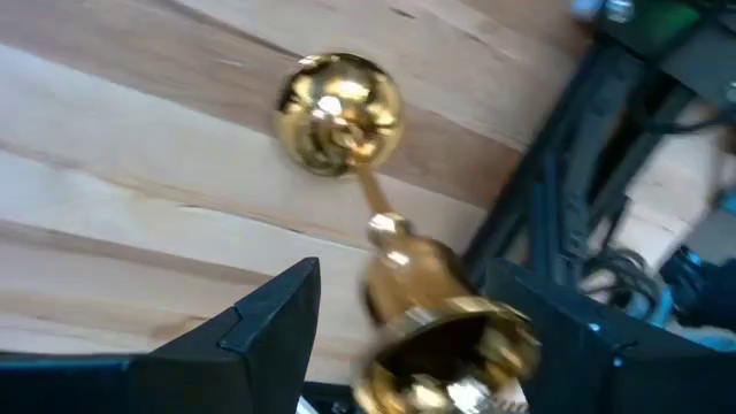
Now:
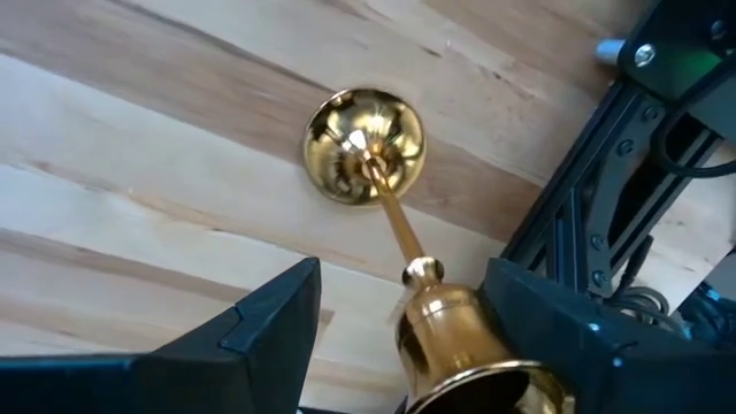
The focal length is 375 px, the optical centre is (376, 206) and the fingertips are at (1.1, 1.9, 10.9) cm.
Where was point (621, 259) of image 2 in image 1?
[599, 220]
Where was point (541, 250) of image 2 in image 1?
[520, 215]
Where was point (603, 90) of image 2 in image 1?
[580, 48]
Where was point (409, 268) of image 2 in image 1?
[372, 222]
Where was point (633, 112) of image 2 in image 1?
[610, 70]
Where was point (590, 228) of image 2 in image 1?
[568, 190]
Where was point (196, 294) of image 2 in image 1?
[173, 272]
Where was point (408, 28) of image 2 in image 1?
out of view
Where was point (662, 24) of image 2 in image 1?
out of view
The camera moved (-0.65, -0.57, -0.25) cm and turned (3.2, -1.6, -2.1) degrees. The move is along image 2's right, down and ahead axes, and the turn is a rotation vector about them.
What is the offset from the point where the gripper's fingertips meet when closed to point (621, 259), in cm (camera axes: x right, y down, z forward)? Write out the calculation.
In image 1: (599, 220)
Lens distortion: small
Without the rotation = (599, 220) rotated by (-3.2, 1.6, 2.1) degrees = (613, 250)
Shift in y = 250 - 259 = -9 px, too small to triangulate
Depth: about 24.7 cm
Right of the camera: about 16.4 cm
Down from the camera: about 3.5 cm
From the fingertips = (right, down, depth) - fingertips = (16.4, 3.5, 24.7) - (1.1, 1.9, 10.9) = (15.3, 1.6, 13.8) cm
Would the fingertips close on that exact spot? no
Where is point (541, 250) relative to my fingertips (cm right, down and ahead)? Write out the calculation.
In image 1: (520, 215)
Lens distortion: small
Without the rotation = (520, 215) rotated by (-3.2, 1.6, 2.1) degrees = (532, 242)
Shift in x = 532 - 541 = -9 px, too small to triangulate
Depth: about 23.2 cm
Right of the camera = (x - centre x) * depth / focal length = (541 - 376) * 23.2 / 375 = 10.2 cm
Down from the camera = (y - centre y) * depth / focal length = (250 - 206) * 23.2 / 375 = 2.7 cm
From the fingertips = (right, down, depth) - fingertips = (10.2, 2.7, 23.2) - (1.1, 1.9, 10.9) = (9.1, 0.8, 12.3) cm
Would the fingertips close on that exact spot? no
